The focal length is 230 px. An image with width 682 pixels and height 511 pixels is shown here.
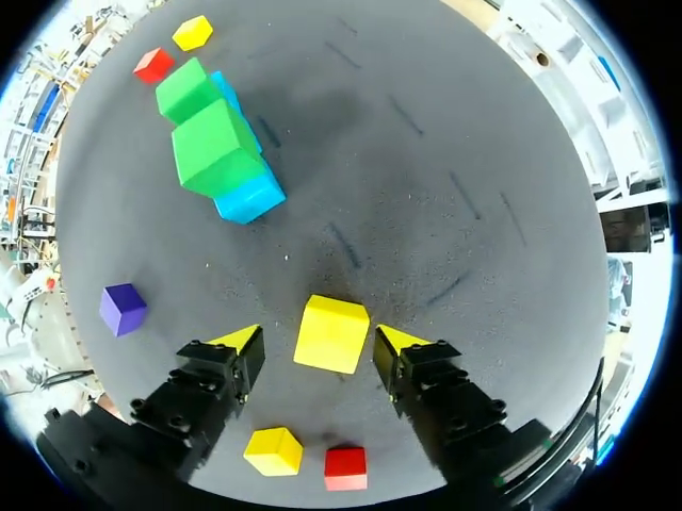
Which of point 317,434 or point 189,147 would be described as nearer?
point 189,147

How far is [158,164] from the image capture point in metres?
0.14

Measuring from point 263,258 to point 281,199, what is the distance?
0.04 m

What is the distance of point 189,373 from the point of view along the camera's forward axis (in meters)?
0.06

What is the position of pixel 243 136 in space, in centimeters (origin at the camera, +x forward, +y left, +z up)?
(8.6, 3.7, 4.9)

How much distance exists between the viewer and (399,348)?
0.08m

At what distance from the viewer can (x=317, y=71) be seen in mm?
131

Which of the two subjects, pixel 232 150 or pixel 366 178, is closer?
pixel 232 150

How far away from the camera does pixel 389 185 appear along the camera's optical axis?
12.6cm

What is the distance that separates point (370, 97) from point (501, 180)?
0.11m

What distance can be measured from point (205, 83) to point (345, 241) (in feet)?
0.38

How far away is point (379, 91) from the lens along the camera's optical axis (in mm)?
128

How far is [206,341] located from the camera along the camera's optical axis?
0.13 metres

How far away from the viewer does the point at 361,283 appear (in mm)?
126

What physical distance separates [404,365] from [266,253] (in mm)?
95

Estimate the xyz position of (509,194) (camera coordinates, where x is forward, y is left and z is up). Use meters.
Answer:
(0.120, -0.132, 0.039)

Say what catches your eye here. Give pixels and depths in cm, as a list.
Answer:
- yellow cube [330,333]: 9.6 cm
